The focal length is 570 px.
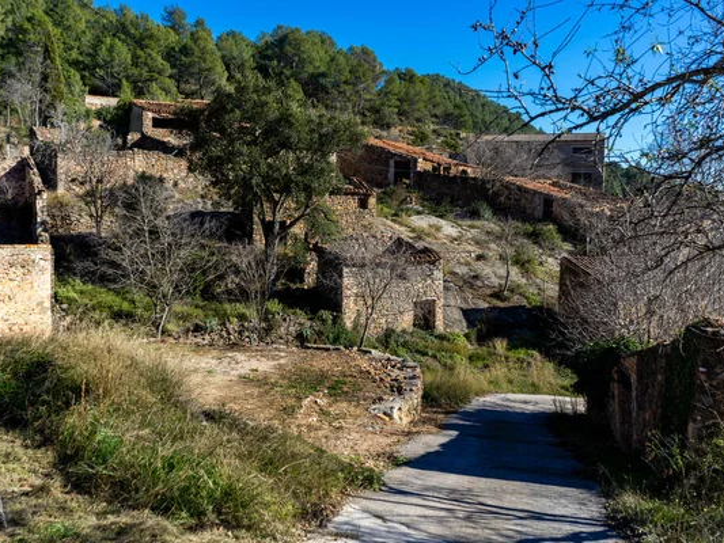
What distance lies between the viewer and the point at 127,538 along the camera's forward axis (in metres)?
3.60

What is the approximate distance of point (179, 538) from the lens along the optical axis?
3.77 meters

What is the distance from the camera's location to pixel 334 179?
55.7 ft

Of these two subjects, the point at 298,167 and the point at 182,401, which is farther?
the point at 298,167

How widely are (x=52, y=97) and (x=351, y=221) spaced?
20.7 m

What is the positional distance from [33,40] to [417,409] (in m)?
36.5

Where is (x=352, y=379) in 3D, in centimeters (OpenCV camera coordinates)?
(-19, 209, 1101)

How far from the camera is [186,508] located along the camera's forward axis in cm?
417

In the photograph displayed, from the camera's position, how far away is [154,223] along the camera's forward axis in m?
16.4

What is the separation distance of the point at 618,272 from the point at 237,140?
10778 millimetres

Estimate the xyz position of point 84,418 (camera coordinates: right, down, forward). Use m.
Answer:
(-2.47, 1.31, 5.01)

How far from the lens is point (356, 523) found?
472 centimetres

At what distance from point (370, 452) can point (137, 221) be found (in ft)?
40.7

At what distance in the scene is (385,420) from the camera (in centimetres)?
907

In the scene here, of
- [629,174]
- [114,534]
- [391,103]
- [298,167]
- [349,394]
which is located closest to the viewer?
[114,534]

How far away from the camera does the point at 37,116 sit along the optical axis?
28946 mm

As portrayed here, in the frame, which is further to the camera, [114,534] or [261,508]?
[261,508]

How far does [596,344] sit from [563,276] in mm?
9418

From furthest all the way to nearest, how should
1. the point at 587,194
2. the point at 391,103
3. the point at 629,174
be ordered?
the point at 391,103 > the point at 587,194 > the point at 629,174

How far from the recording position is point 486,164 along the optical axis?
3228 centimetres

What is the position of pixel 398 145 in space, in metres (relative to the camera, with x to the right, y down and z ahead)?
(2.17, -7.47, 33.91)

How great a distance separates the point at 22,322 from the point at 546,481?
11153 millimetres

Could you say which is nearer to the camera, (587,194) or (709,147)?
(709,147)
